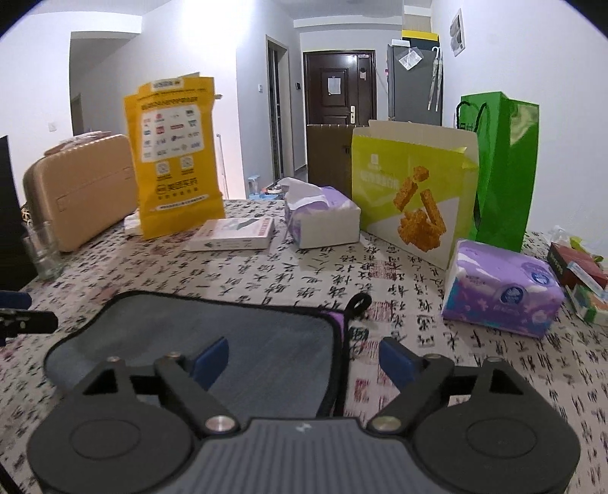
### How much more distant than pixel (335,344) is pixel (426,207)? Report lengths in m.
0.113

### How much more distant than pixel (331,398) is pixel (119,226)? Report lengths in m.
0.410

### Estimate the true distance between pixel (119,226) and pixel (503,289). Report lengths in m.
0.785

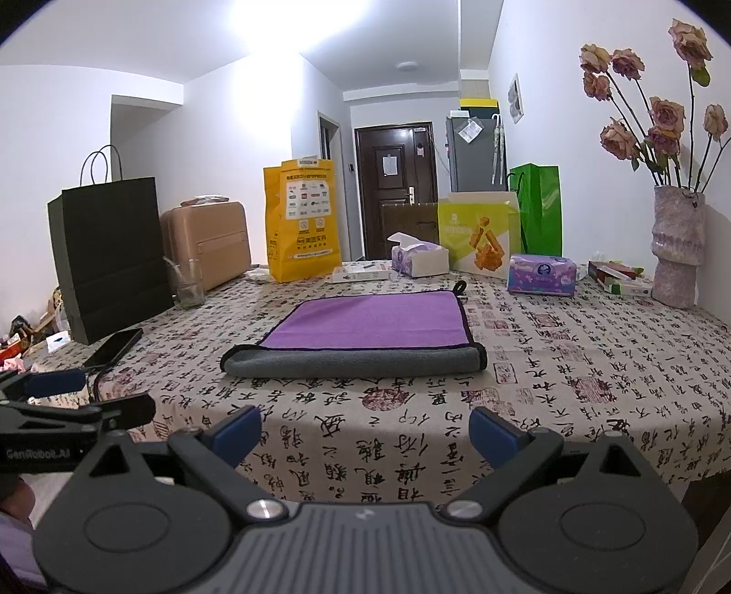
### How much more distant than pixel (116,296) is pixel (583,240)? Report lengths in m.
0.651

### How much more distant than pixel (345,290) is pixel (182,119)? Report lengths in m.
2.165

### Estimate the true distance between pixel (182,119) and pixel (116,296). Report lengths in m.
3.613

